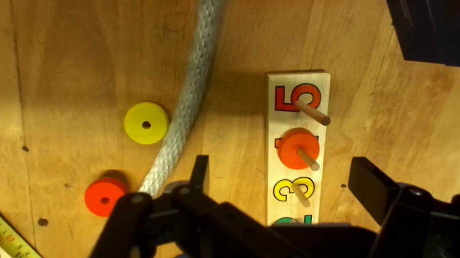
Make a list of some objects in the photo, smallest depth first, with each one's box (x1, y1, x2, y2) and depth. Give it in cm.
1. gray braided rope: [139, 0, 222, 196]; 20.6 cm
2. yellow wooden disc: [124, 102, 169, 144]; 22.7 cm
3. orange wooden disc: [277, 128, 319, 169]; 23.1 cm
4. orange wooden disc: [84, 178, 127, 218]; 23.1 cm
5. wooden number peg board: [267, 72, 330, 225]; 23.2 cm

